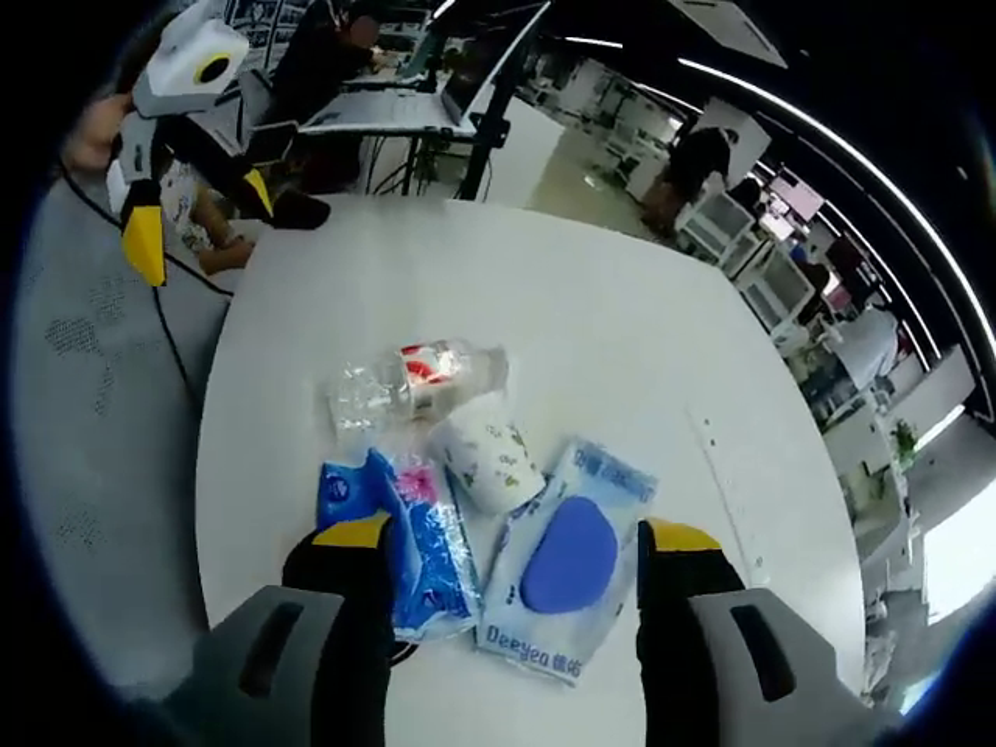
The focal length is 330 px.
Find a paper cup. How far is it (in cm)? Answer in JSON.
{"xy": [478, 442], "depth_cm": 22.4}
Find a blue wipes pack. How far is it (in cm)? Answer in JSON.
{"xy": [433, 576], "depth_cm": 18.1}
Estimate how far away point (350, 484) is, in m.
0.219
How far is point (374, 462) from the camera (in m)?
0.211
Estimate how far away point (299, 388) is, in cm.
25.4
